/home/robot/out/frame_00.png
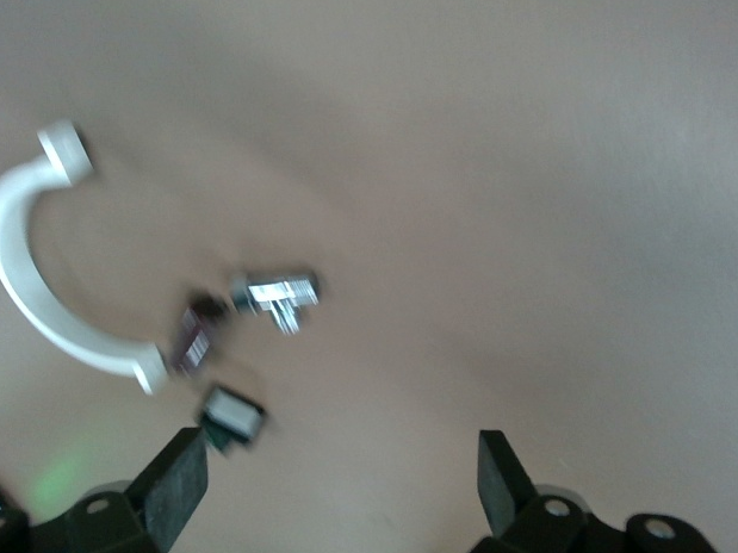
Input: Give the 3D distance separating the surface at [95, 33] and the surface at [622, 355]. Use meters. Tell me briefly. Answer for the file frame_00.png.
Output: Looks like 0.391 metres.
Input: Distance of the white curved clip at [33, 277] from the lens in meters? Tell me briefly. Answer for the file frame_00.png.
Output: Somewhere near 0.355 metres.
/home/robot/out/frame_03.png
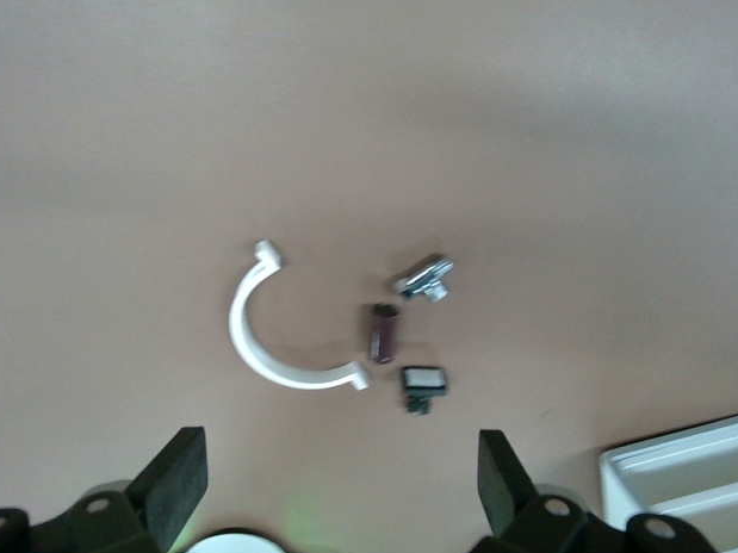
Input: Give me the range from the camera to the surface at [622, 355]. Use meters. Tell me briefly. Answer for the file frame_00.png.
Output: It's about 0.319 metres away.
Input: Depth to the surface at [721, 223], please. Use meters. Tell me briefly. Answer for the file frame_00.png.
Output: Its depth is about 0.267 metres.
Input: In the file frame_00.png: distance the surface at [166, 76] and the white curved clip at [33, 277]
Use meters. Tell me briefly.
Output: They're about 0.200 metres apart.
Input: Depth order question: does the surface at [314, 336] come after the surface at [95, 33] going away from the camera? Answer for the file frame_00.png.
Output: Yes
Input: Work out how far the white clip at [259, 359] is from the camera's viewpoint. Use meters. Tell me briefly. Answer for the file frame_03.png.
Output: 0.506 metres or so.
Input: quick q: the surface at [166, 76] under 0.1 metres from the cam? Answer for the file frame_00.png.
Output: No
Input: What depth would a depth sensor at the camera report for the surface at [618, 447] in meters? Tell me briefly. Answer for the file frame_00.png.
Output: 0.359 metres or so.
